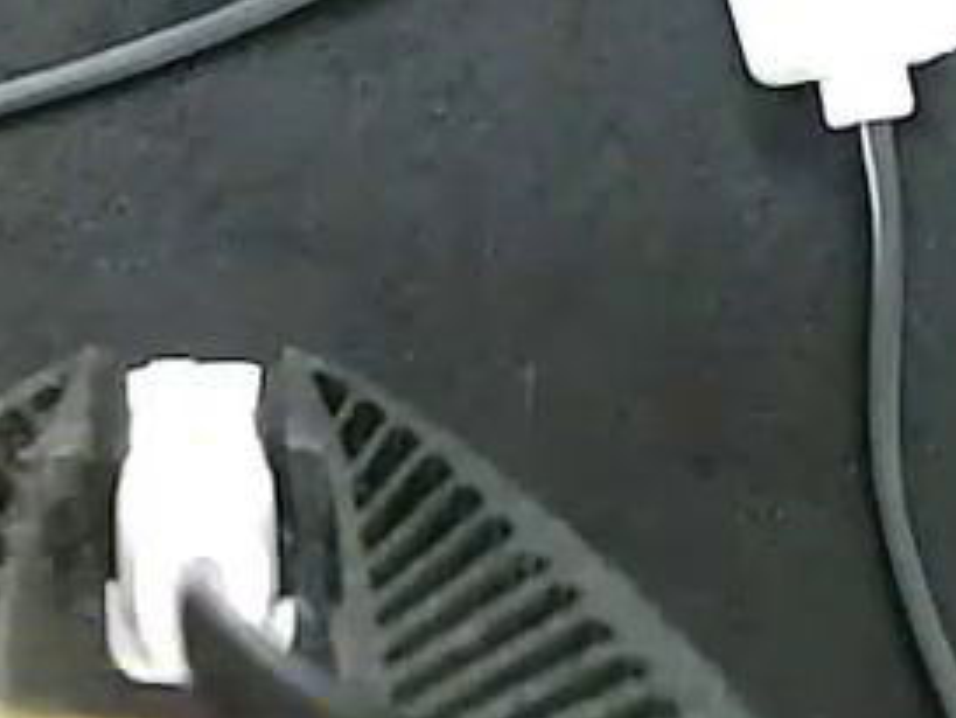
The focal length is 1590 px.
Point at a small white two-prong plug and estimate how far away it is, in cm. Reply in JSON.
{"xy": [187, 523], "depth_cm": 11.9}
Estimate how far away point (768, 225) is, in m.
0.223
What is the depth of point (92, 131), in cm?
22.3
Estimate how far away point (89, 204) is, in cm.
22.1
